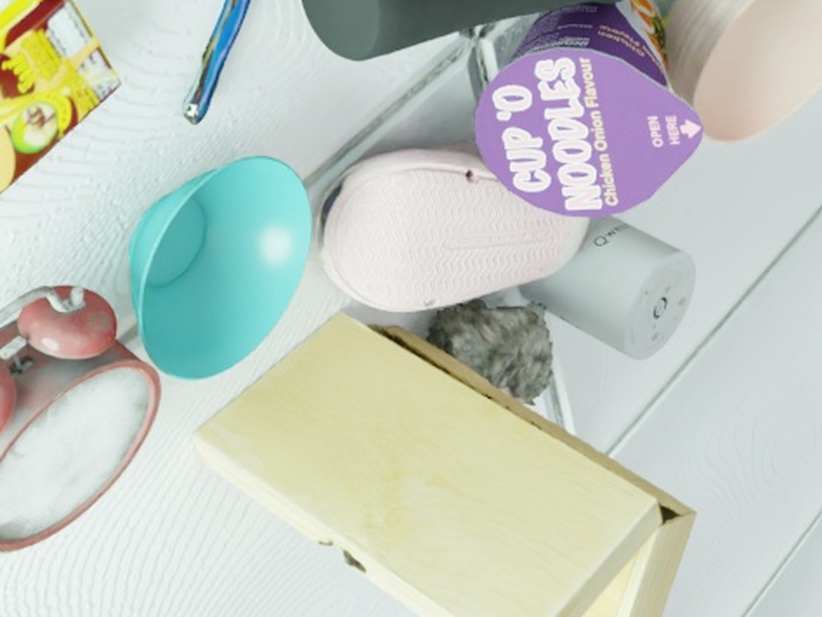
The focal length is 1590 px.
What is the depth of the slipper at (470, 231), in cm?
100.2
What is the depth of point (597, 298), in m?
1.11
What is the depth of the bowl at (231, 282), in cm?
82.5
